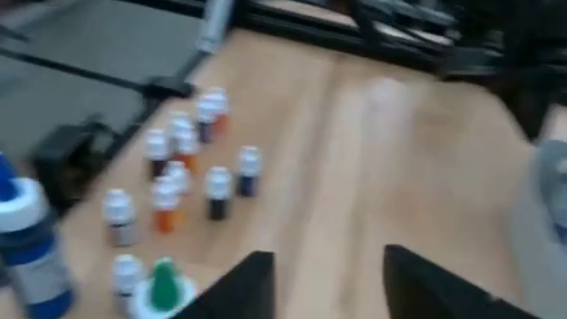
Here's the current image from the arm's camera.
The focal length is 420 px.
What depth would a depth sensor at the camera report for the surface at (309, 175) in centimetres? Round it.
Close to 41 centimeters.

Does the surface at (34, 79) lie beyond 100 centimeters of the camera? Answer yes or no.
yes

By how much does the camera's distance to the surface at (24, 27) exceed its distance to the surface at (267, 106) in centimetres? Round it.
It's 186 centimeters farther away.

Now find how far the surface at (511, 202) is from the surface at (267, 106). Give it in centimetres. Round it.
Straight line: 29 centimeters.

Check whether the distance from the camera to the surface at (511, 202) exceeds 100 centimeters. Answer yes or no.
no

hey which is further back, the surface at (157, 44) or the surface at (465, 70)
That would be the surface at (157, 44).

